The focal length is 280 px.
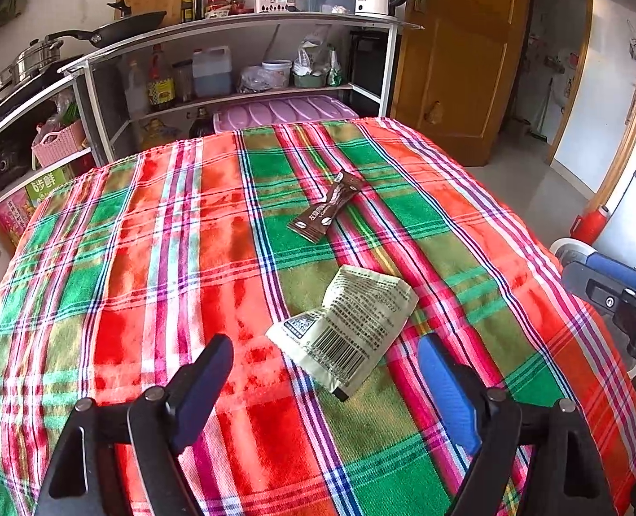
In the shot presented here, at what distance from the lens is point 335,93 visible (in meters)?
1.119

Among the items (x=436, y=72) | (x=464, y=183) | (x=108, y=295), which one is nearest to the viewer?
(x=108, y=295)

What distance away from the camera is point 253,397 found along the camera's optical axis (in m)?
0.123

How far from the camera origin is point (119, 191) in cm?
24.9

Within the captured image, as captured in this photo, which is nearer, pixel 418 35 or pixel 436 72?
pixel 418 35

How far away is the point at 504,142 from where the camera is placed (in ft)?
6.212

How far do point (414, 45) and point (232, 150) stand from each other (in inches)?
40.67

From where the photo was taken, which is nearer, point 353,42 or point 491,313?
point 491,313

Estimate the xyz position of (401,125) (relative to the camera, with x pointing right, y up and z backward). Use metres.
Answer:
(0.127, 0.204, -0.377)

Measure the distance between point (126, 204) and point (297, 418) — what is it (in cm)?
25.6

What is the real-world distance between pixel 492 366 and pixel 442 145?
138.7cm

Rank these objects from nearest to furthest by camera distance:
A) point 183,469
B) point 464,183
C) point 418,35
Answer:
point 183,469, point 464,183, point 418,35

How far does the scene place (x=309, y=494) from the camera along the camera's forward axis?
9.2 centimetres

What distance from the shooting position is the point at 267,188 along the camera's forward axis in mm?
251

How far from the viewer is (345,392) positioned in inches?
5.02

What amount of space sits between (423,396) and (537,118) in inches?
153.73

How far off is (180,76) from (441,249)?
1.147 m

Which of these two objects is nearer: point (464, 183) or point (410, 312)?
point (410, 312)

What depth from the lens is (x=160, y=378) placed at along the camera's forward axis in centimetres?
12.3

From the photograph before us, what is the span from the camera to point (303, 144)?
12.41 inches

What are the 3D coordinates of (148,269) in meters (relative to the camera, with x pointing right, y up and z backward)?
(-0.126, -0.008, -0.177)

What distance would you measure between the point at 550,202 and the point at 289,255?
75.53 inches

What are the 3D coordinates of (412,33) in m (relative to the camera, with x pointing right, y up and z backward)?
(0.368, 0.895, -0.776)
